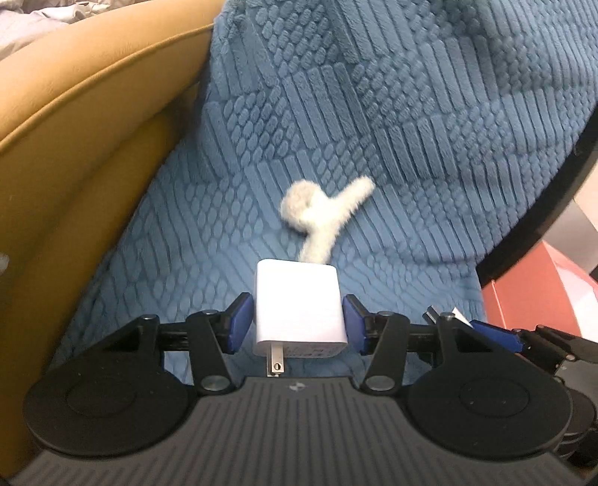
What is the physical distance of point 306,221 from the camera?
0.22 metres

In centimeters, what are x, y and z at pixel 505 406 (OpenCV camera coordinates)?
(4.7, 3.9, 4.2)

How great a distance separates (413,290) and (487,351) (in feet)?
0.69

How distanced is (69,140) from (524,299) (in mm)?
392

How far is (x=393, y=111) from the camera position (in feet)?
0.65

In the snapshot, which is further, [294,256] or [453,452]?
[294,256]

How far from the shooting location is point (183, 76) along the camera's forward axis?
156 millimetres

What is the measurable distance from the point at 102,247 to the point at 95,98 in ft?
0.33

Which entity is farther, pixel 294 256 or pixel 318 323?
pixel 294 256

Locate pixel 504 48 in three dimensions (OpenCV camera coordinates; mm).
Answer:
(157, -144, 136)

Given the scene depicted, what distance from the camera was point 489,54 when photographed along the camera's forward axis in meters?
0.14

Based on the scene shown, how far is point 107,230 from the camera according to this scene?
152 mm

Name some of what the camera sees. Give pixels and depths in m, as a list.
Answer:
- white charger cube (299, 303): 0.136 m
- tan leather seat (75, 149): 0.089 m

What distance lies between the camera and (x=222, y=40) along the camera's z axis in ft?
0.52

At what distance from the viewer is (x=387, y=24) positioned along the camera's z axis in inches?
5.95

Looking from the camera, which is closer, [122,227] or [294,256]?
[122,227]

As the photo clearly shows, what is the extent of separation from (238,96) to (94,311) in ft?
0.59

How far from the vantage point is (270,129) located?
0.669 feet
